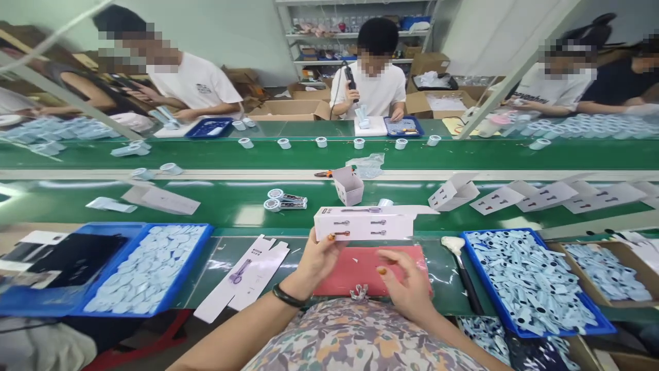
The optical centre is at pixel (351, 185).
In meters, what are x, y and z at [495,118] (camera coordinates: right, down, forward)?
(0.794, -0.490, 0.896)

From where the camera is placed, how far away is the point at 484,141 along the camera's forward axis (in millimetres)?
941

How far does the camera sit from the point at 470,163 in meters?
0.932

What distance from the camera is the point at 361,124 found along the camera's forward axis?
1.026 m

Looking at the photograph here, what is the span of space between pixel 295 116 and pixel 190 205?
1322 millimetres

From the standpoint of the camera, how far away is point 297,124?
1.121 meters

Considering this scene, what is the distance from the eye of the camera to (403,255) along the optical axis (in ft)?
0.976

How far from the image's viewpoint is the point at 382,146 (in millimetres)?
952

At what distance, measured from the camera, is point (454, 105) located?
1482mm

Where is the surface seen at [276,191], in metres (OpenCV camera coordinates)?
(-0.316, 0.036, 0.690)

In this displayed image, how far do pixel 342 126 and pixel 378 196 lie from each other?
72.1cm

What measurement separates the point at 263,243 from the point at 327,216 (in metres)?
0.429

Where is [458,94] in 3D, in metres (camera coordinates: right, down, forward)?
(0.999, -1.133, 1.528)

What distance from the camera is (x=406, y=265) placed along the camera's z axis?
11.30 inches

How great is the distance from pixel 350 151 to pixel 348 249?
702 mm

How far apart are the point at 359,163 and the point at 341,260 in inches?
18.96

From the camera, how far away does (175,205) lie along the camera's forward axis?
633mm

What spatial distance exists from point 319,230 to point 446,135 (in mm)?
1066
